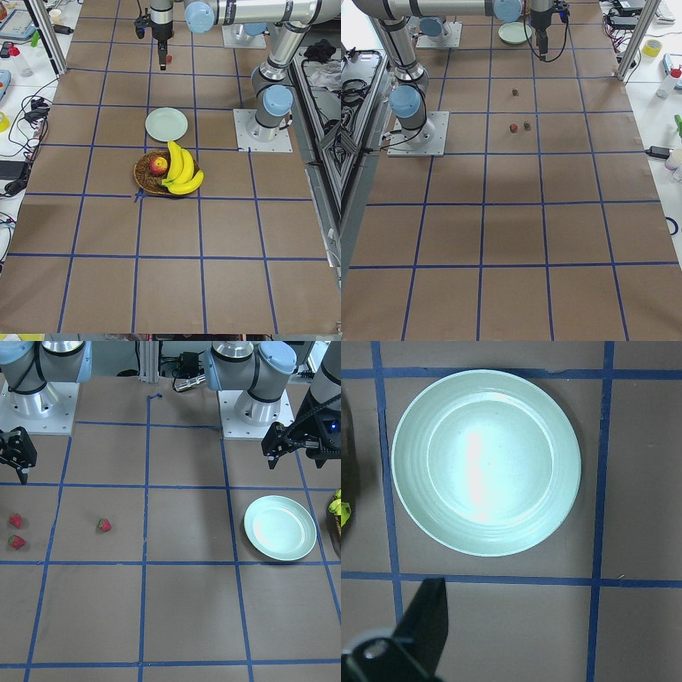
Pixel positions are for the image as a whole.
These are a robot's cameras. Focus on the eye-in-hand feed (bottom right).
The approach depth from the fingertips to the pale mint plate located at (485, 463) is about 29.1 centimetres.
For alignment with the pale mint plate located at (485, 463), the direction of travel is left.
